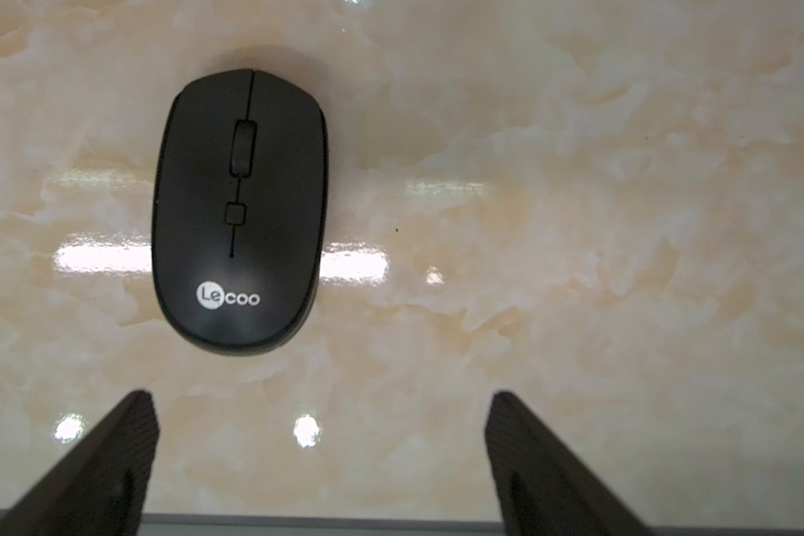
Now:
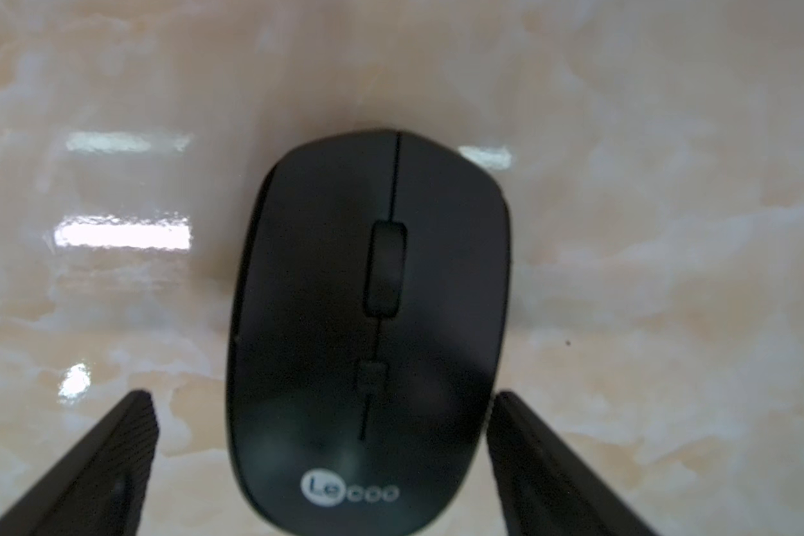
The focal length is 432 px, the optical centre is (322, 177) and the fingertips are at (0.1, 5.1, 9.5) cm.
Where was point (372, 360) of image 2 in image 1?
[235, 203]
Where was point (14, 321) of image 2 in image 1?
[17, 216]
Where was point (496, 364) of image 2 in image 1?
[322, 216]
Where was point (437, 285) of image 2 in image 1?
[278, 161]
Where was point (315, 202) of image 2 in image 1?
[202, 110]
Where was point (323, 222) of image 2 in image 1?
[206, 122]
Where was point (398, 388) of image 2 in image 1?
[253, 222]
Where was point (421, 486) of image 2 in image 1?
[275, 296]
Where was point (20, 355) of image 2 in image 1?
[20, 243]
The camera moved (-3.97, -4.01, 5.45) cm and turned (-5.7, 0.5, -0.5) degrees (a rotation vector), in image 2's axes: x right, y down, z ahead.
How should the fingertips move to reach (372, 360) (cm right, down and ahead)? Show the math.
Same point in image 1: (235, 203)
Lens distortion: small
Corrected for the turn = (235, 203) rotated by (5.7, -0.5, 0.5) degrees = (231, 159)
Parallax in y = 159 - 360 = -201 px
Pixels from centre = 159 - 177 = -18 px
Depth = (focal length * move down - pixels from centre * move ahead) / parallax = (432 * (-4.01) - (-18) * 5.45) / (-201) = (-1732.32 - (-98.1)) / (-201) = -1634.22 / (-201) = 8.1 cm
Right of the camera ≈ 1.0 cm
Down from the camera ≈ 3.2 cm
Offset = (right, down, depth) - fingertips = (1.0, 3.2, 8.1) - (0.1, 5.1, 9.5) = (0.9, -1.9, -1.4) cm
Would closing now pinch that exact spot? no
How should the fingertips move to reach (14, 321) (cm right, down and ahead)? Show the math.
Same point in image 1: (17, 216)
Lens distortion: small
Corrected for the turn = (17, 216) rotated by (5.7, -0.5, 0.5) degrees = (12, 170)
Parallax in y = 170 - 321 = -151 px
Pixels from centre = 170 - 177 = -7 px
Depth = (focal length * move down - pixels from centre * move ahead) / parallax = (432 * (-4.01) - (-7) * 5.45) / (-151) = (-1732.32 - (-38.15)) / (-151) = -1694.17 / (-151) = 11.2 cm
Right of the camera ≈ -8.0 cm
Down from the camera ≈ 3.5 cm
Offset = (right, down, depth) - fingertips = (-8.0, 3.5, 11.2) - (0.1, 5.1, 9.5) = (-8.1, -1.6, 1.7) cm
Would closing now pinch that exact spot? no
